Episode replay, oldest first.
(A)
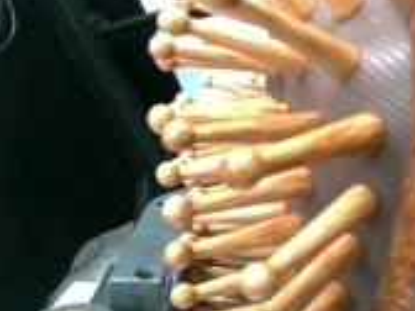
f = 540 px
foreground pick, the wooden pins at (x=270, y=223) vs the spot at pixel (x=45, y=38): the wooden pins at (x=270, y=223)
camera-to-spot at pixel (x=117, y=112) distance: 4.8 feet
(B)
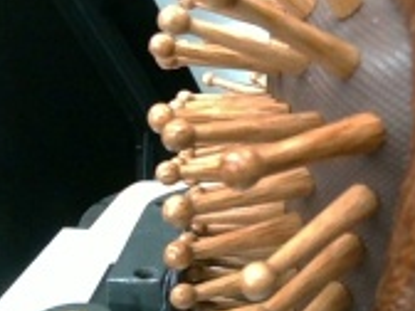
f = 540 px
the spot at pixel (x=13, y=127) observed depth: 4.5 feet
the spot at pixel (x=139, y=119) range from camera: 4.9 feet
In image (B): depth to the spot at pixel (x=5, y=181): 4.5 feet
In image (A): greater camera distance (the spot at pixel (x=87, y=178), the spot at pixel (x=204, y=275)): the spot at pixel (x=87, y=178)
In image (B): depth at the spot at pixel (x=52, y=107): 4.8 feet
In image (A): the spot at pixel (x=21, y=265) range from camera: 4.6 feet
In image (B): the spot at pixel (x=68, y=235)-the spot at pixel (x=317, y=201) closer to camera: the spot at pixel (x=317, y=201)
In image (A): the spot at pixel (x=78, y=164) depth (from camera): 5.0 feet
